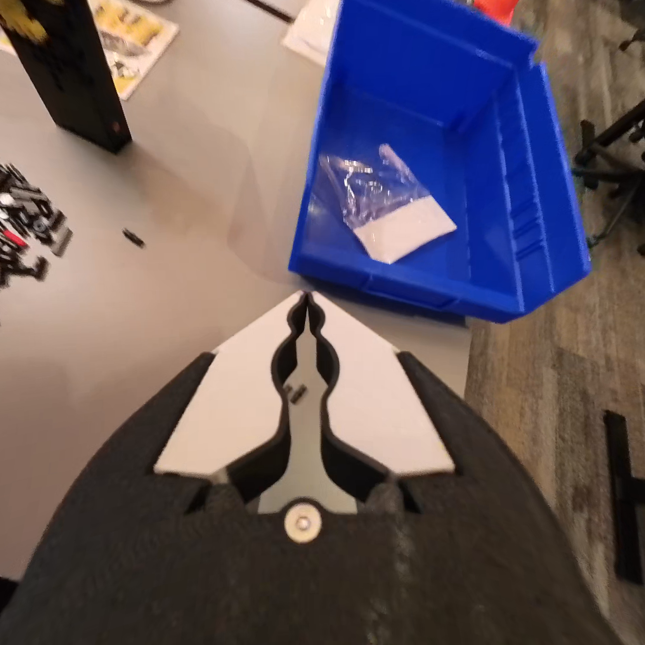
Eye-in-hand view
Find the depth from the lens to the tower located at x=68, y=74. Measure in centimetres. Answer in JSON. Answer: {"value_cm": 21.4}
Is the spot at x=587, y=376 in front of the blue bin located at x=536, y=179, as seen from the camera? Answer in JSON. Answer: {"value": false}
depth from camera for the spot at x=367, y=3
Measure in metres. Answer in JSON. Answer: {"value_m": 0.314}
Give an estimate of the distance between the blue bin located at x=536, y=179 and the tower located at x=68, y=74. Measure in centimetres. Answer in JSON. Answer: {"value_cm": 38.6}
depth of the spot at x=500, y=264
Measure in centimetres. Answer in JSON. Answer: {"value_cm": 30.7}
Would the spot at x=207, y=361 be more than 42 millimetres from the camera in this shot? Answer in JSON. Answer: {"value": true}
